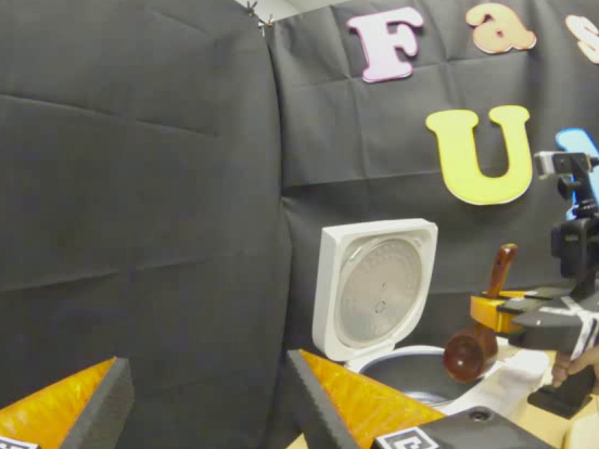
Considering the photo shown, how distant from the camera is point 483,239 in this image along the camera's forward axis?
1.023 metres

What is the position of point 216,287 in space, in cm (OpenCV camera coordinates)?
(-24.3, 22.0, 100.9)

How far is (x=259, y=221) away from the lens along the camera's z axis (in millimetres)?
1206

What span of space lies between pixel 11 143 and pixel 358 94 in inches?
44.53

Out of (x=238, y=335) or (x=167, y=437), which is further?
(x=238, y=335)

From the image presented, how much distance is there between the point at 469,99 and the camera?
1031 millimetres

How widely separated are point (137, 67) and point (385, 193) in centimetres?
89.0

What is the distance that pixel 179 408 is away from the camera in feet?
2.840

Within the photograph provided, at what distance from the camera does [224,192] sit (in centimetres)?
105.6

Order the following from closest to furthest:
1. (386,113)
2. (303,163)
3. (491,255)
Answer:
(491,255) → (386,113) → (303,163)

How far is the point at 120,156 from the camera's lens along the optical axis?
72.5 centimetres

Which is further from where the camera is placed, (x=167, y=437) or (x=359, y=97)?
(x=359, y=97)

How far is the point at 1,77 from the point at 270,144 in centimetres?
97.7

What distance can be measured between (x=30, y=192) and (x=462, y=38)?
1454 millimetres

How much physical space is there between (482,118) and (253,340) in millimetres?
1155

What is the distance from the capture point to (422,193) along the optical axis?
1107 millimetres

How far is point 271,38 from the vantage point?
1.378 metres

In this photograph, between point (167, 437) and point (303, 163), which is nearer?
point (167, 437)

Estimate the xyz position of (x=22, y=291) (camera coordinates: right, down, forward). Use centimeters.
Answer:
(-52.0, 16.1, 50.0)

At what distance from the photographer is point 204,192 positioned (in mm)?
983

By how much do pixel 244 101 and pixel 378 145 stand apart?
51.3cm

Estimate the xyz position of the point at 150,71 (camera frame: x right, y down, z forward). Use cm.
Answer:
(-38.8, -48.8, 80.6)

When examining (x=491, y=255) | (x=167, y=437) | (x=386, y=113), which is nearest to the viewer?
(x=167, y=437)
